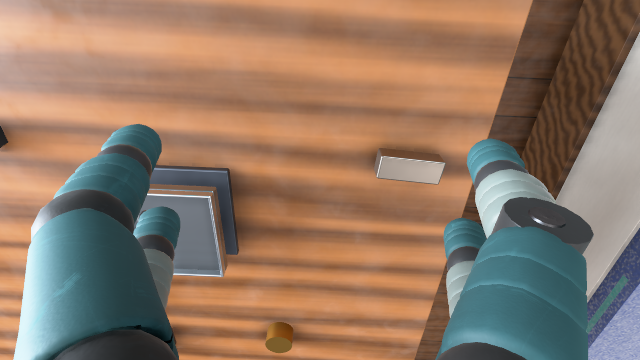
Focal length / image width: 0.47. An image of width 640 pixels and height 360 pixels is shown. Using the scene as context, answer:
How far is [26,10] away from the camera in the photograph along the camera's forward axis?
0.797ft

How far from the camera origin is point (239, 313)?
0.419m

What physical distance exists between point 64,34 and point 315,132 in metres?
0.218

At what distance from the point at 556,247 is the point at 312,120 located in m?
0.238

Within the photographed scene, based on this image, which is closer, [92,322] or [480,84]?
[92,322]

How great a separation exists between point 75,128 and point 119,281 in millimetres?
317

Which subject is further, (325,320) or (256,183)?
(325,320)

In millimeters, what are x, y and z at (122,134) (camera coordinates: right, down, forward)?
(-67, -15, 105)

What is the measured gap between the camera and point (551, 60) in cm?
100.2

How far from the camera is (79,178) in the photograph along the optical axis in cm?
7.8

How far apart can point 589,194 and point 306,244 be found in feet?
2.994

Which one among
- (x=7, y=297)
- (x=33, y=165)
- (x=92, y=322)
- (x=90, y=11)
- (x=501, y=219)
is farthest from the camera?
(x=7, y=297)

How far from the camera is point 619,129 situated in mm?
782

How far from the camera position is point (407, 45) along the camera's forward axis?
0.251 metres

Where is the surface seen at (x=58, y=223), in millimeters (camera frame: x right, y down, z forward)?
(-52, 9, 61)

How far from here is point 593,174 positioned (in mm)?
850

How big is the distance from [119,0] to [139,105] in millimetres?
82

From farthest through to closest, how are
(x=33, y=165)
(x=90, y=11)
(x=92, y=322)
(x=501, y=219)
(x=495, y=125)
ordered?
(x=495, y=125) → (x=33, y=165) → (x=90, y=11) → (x=501, y=219) → (x=92, y=322)

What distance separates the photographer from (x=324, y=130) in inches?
11.35

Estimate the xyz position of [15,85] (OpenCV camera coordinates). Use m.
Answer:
(-0.267, -0.083, 0.272)

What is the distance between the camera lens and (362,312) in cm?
41.4

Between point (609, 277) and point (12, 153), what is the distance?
46.96 inches

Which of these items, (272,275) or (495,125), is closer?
(272,275)
